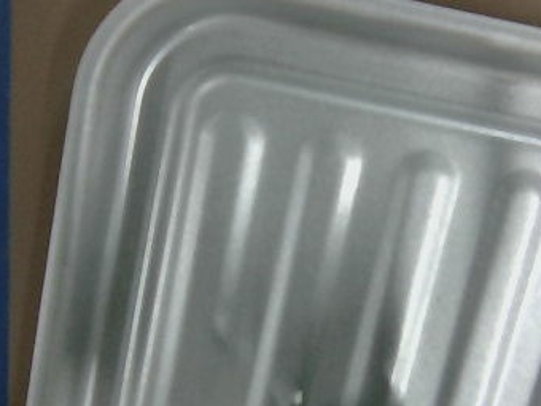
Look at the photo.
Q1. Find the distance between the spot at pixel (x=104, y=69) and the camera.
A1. about 140 millimeters

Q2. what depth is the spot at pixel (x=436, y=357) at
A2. about 157 millimeters

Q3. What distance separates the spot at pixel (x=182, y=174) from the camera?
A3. about 153 millimeters

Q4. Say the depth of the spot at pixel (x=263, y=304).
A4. about 157 millimeters

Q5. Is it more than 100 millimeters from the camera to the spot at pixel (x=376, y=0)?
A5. yes

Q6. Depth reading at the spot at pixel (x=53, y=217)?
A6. about 156 millimeters

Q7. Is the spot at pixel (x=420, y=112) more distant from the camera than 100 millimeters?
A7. yes

